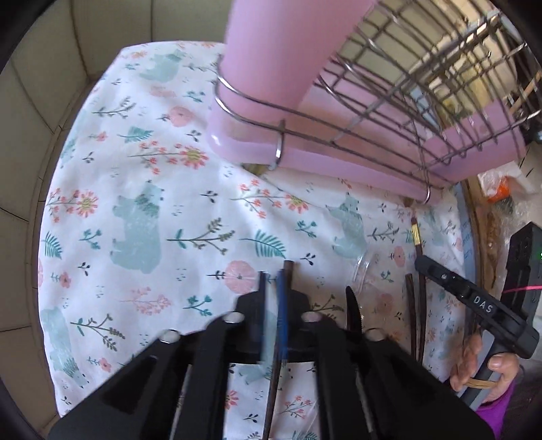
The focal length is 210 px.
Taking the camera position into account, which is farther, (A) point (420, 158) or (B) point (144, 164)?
(A) point (420, 158)

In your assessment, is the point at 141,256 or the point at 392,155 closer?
the point at 141,256

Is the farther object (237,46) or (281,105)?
(281,105)

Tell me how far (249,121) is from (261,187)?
0.050 metres

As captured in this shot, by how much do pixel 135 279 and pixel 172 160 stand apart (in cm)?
8.8

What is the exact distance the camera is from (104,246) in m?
0.109

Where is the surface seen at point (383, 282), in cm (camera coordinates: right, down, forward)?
(10.7, 5.6, 17.4)

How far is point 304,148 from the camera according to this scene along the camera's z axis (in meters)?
0.136

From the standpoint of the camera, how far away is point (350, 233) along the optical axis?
0.171 metres

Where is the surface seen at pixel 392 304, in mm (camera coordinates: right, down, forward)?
(120, 80, 172)

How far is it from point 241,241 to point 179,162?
0.074 metres

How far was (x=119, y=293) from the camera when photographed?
4.14 inches

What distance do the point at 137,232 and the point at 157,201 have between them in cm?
2.5

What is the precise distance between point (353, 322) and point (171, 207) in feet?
0.526

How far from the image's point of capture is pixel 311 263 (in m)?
0.153

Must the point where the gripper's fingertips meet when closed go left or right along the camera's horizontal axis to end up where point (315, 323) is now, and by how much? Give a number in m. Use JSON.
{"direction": "right", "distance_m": 0.018}

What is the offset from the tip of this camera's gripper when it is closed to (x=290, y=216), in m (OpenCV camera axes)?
(0.014, -0.040, 0.025)

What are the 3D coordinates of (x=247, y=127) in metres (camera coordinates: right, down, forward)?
(-0.015, -0.062, 0.124)

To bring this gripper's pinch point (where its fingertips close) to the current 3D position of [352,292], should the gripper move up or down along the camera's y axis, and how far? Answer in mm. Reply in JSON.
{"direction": "down", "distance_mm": 20}

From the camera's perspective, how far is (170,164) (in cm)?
13.7

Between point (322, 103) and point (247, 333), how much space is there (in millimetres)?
169

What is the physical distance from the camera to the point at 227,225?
142mm

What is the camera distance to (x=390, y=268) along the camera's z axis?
0.593 ft

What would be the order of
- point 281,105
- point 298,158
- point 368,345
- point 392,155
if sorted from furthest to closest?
point 392,155 > point 298,158 > point 281,105 > point 368,345

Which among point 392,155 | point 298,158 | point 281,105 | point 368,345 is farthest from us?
point 392,155

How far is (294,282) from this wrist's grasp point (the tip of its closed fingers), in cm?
2.4

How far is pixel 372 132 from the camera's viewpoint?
16.2 centimetres
